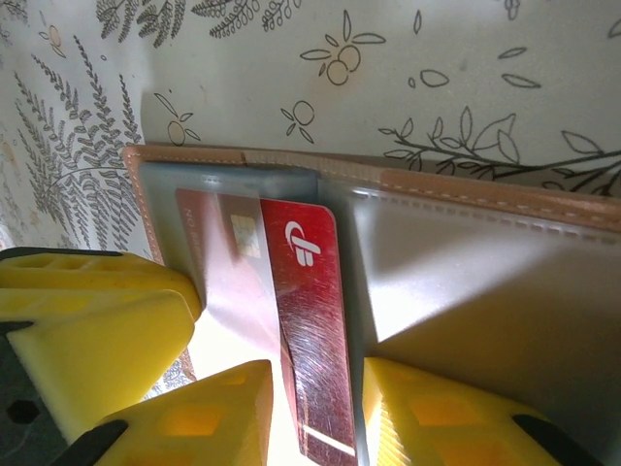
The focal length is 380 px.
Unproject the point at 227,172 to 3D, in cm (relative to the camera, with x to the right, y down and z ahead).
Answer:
(-2.2, -1.5, 9.6)

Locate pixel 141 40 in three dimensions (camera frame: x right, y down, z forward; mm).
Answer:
(-52, -58, 112)

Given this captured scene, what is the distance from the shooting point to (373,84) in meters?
0.075

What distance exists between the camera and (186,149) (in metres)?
0.117

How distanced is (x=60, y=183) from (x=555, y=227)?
0.220 metres

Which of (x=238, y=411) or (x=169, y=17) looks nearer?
(x=238, y=411)

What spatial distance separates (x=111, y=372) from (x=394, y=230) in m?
0.076

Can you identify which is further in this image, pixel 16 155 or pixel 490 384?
pixel 16 155

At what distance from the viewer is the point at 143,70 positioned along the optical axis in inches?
4.62

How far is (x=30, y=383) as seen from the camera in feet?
0.268

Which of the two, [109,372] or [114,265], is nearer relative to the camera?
[109,372]

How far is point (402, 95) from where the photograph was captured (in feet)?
0.235

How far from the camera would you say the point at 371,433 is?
0.266ft

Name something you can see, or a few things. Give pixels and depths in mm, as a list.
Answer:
- salmon-tan card holder (485, 189): 66 mm
- red-banded credit card (310, 291): 91 mm

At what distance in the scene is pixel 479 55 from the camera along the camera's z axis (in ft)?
0.202

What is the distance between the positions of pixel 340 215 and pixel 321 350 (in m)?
0.036

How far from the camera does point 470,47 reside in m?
0.062
